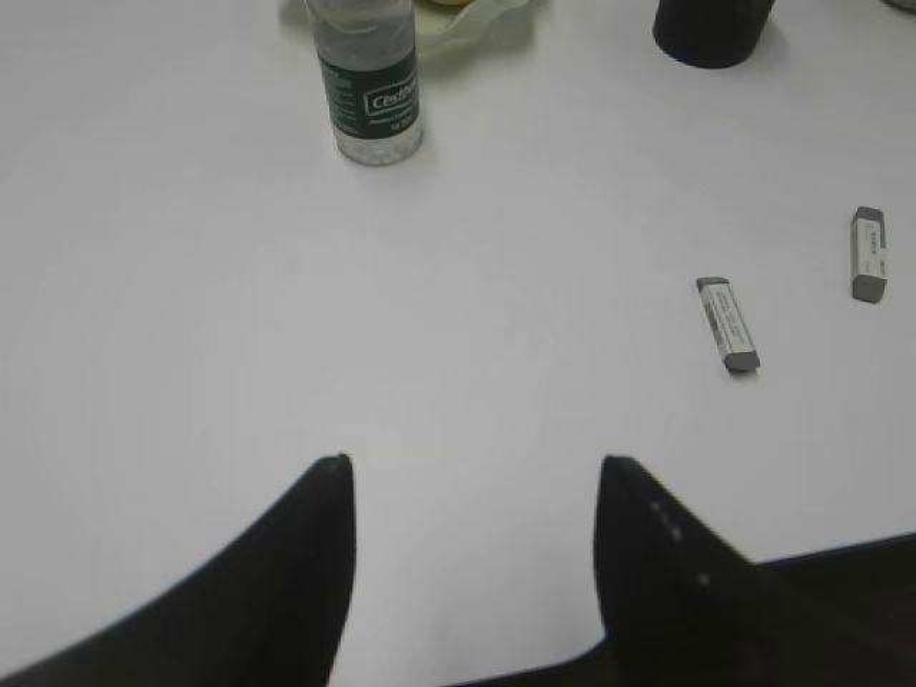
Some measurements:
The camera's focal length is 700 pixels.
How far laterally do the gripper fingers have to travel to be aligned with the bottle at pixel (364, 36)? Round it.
2 inches to the left
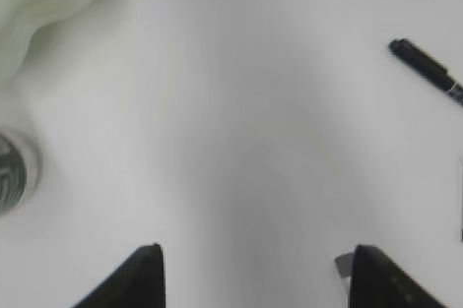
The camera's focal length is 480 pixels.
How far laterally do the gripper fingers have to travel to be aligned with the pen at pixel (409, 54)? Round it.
4 inches to the right
